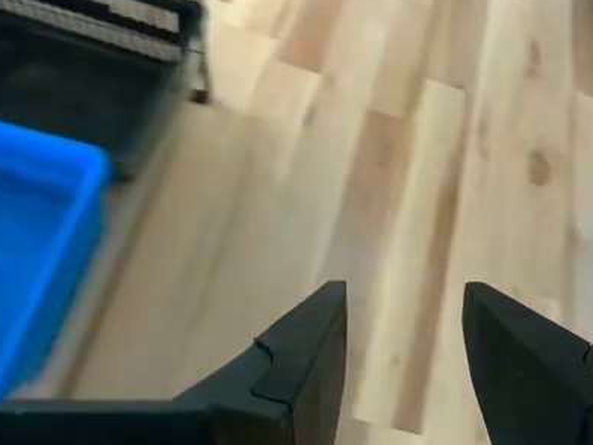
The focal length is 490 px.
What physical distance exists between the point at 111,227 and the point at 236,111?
0.141 metres

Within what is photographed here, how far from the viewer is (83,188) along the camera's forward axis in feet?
0.765

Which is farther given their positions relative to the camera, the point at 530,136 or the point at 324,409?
the point at 530,136

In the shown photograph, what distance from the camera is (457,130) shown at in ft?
1.299

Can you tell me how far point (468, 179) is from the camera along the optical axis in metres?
0.378

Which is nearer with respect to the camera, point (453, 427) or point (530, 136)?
point (453, 427)

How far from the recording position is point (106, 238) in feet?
0.957

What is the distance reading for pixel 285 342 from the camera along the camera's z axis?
2.96 inches

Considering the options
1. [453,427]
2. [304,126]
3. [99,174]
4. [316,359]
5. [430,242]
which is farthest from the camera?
[304,126]

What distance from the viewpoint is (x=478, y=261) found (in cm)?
35.1

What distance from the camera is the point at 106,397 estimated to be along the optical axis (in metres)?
0.302

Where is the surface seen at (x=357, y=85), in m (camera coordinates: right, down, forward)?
(0.052, -0.115, 0.407)

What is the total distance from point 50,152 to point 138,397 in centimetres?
14.9

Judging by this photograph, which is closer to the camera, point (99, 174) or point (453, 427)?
point (99, 174)

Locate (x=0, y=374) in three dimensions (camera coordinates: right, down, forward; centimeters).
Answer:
(-11.2, 5.8, 20.5)

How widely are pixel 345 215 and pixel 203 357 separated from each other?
13.6 centimetres

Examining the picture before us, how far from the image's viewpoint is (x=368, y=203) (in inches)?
14.30

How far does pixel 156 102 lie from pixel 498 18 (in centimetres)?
34.9

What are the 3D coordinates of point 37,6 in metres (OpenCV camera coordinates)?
(-0.165, -0.139, 0.342)

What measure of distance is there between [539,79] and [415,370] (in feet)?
0.964

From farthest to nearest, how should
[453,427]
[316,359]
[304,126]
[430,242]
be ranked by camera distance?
[304,126], [430,242], [453,427], [316,359]

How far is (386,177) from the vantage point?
1.225 ft
